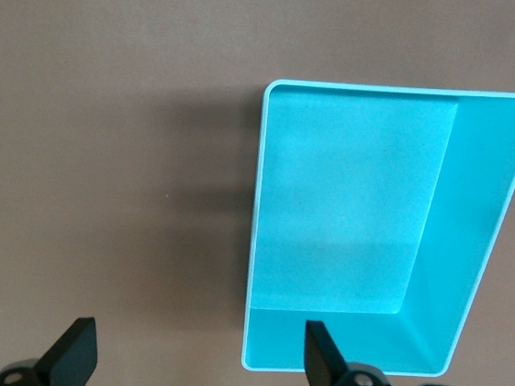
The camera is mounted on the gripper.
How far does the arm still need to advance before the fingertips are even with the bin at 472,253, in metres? Close to 0.202 metres.
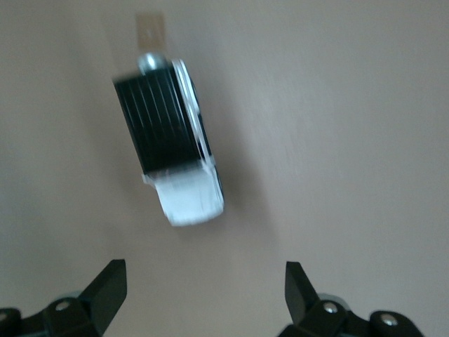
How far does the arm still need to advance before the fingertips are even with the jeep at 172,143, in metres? Close to 0.029 metres.
